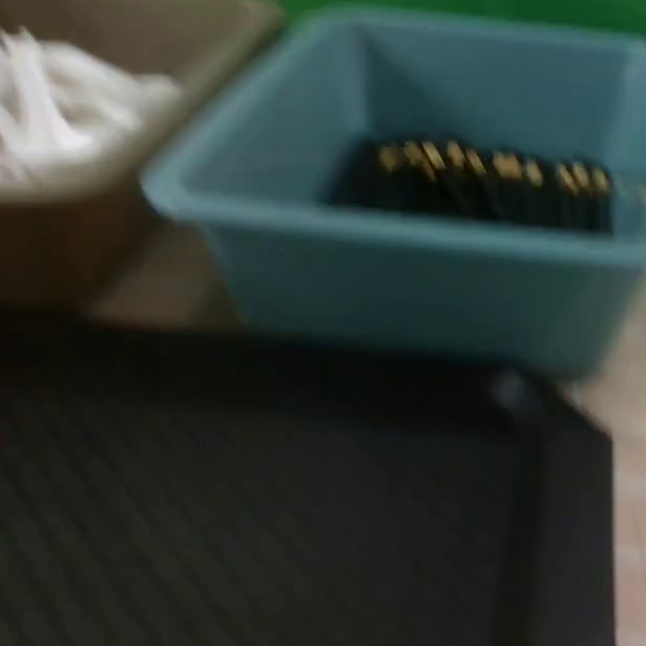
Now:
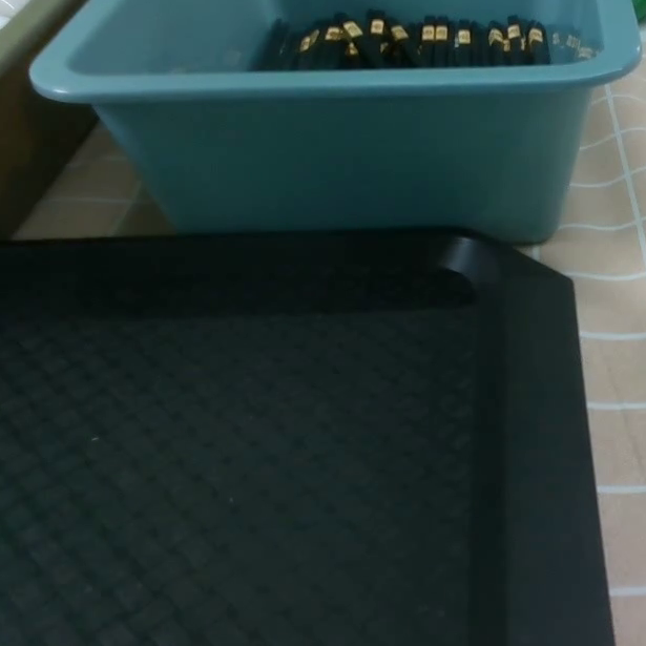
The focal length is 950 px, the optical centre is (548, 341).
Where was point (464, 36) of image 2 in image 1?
[535, 175]
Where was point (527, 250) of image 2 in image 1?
[569, 388]
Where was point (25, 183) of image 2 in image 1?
[114, 263]
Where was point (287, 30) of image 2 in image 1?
[371, 145]
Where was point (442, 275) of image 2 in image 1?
[488, 409]
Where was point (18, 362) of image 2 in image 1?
[83, 437]
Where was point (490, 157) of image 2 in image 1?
[547, 304]
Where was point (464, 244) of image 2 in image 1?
[512, 383]
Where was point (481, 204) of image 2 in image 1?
[532, 343]
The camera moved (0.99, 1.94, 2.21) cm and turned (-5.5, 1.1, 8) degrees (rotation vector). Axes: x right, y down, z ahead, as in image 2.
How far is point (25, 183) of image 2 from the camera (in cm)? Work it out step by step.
Match in image 1: (114, 263)
Lens distortion: small
With the camera's turn undone = (114, 263) rotated by (5.5, -1.1, -8) degrees = (74, 233)
Disparity in y = 233 - 183 = 50 px
Pixels from centre = 233 - 341 = -108 px
Depth = (focal length * move down - pixels from centre * move ahead) / disparity = (950 * 1.94 - (-108) * 2.21) / 50 = (1843 - (-238.68)) / 50 = 2081.68 / 50 = 41.6 cm
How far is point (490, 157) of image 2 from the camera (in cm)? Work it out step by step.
Match in image 1: (547, 304)
Lens distortion: small
With the camera's turn undone = (547, 304) rotated by (5.5, -1.1, -8) degrees = (517, 214)
Disparity in y = 214 - 157 = 57 px
Pixels from centre = 214 - 341 = -127 px
Depth = (focal length * move down - pixels from centre * move ahead) / disparity = (950 * 1.94 - (-127) * 2.21) / 57 = (1843 - (-280.67)) / 57 = 2123.67 / 57 = 37.3 cm
